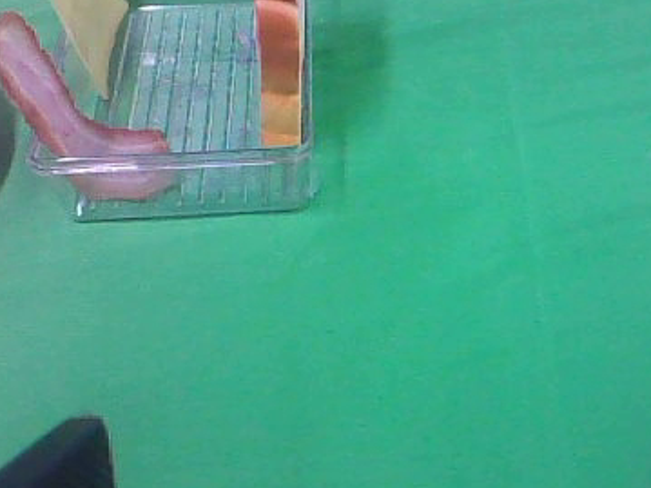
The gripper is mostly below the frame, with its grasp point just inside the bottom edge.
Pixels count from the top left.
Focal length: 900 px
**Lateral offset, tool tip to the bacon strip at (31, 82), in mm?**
158 millimeters left.

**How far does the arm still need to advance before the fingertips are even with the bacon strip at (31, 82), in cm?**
Roughly 32.6 centimeters.

